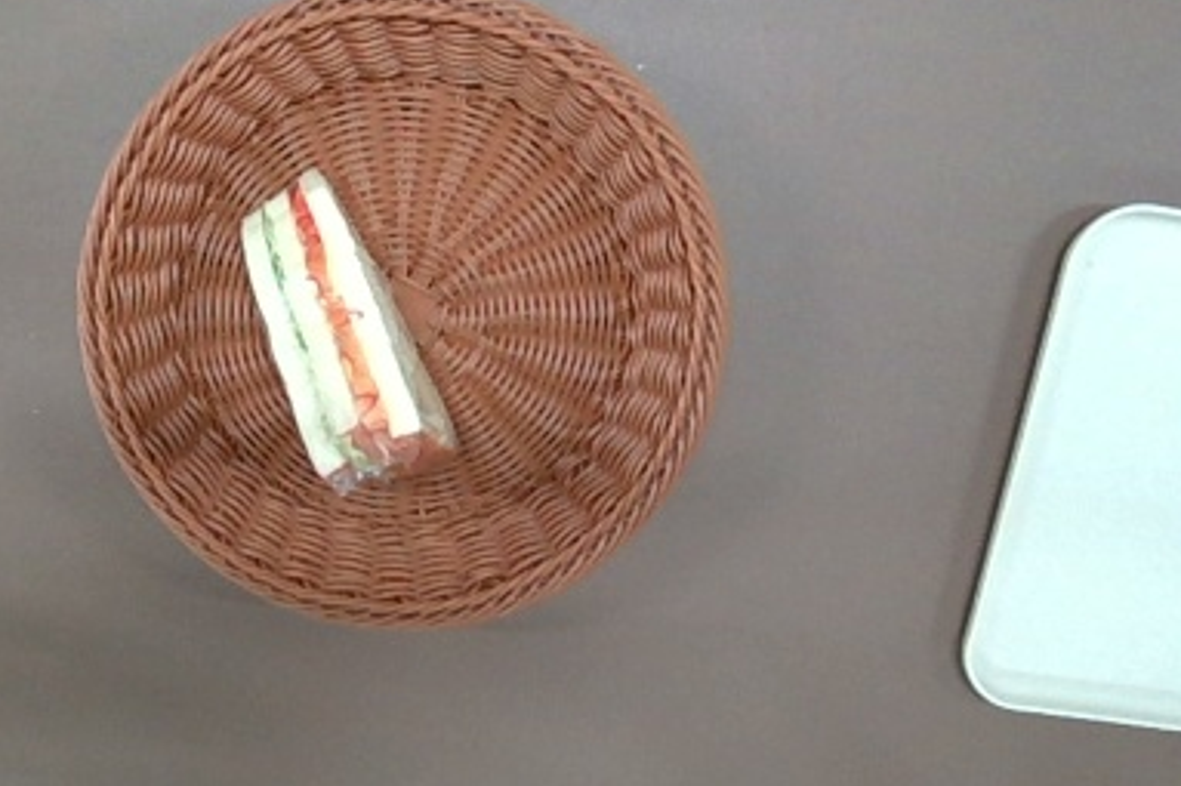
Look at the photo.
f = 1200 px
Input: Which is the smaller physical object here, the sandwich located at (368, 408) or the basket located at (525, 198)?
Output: sandwich
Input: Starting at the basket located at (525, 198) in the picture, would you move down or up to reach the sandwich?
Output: down
